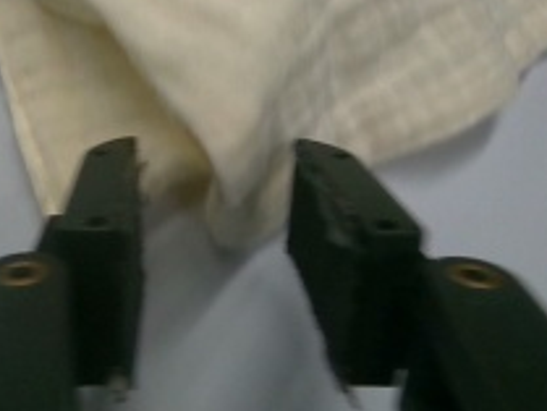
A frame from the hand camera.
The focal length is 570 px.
Judging by eye, the cloth @ (x=304, y=6) is 127 mm from the camera.
In the real scene, the spot at (x=132, y=150) and the cloth @ (x=304, y=6) are separated by 57 mm, point to point.
Between the spot at (x=545, y=268) and the spot at (x=27, y=297), the object deeper in the scene is the spot at (x=545, y=268).
From where the picture was taken, the spot at (x=297, y=1) is about 125 mm away.
